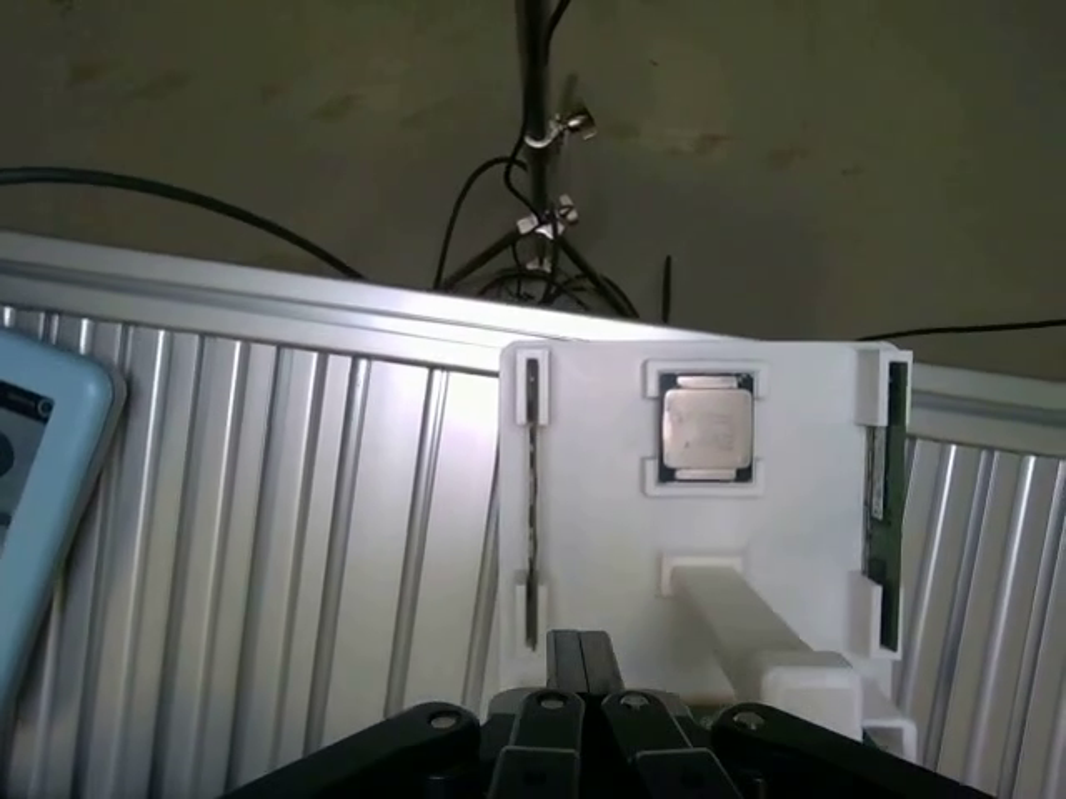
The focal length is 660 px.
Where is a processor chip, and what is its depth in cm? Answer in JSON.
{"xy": [708, 408], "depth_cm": 30.8}
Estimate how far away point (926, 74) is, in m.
1.18
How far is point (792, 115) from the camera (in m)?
1.18
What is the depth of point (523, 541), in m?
0.32
